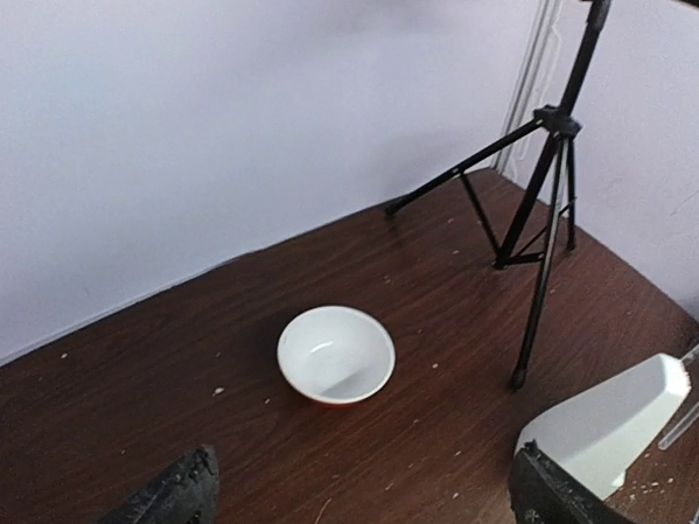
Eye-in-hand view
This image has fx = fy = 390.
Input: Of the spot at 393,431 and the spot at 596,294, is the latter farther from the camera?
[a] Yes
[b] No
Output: [a]
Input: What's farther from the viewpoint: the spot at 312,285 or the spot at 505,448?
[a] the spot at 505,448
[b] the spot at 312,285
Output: [b]
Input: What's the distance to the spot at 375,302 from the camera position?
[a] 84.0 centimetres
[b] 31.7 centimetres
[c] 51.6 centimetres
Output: [c]
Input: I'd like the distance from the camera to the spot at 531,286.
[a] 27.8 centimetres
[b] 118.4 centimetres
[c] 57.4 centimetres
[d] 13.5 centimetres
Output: [c]
